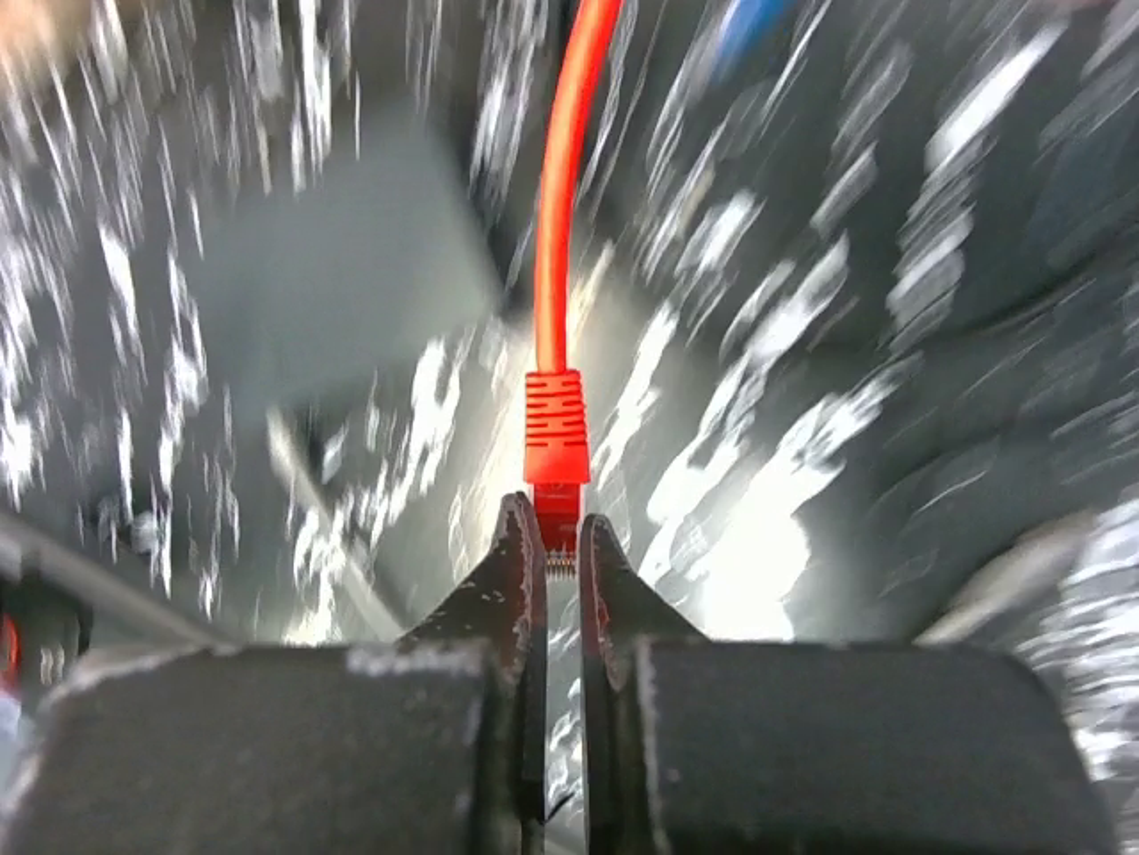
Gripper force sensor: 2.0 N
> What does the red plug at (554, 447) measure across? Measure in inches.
0.5
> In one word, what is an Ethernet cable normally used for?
Networking
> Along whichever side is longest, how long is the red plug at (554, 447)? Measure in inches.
1.4
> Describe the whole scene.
Two dark, worn gripper fingers hold the plug of a red cable, which runs up out of the top of the view. The background is heavily blurred, with a grey, shiny surface covered in bright white streaks and a flat grey shape to the left.
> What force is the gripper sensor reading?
2.0 N
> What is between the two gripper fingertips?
The red cable's plug
